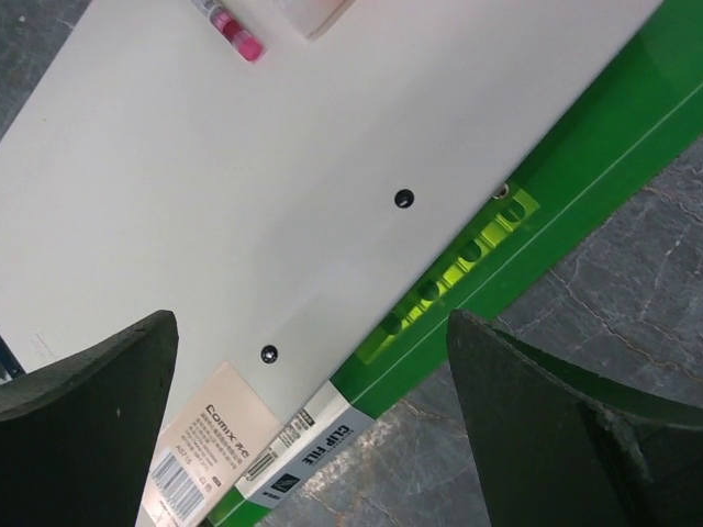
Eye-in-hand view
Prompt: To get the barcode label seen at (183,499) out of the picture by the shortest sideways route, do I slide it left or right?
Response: Left.

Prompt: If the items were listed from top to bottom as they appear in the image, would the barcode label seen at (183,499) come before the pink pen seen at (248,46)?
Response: No.

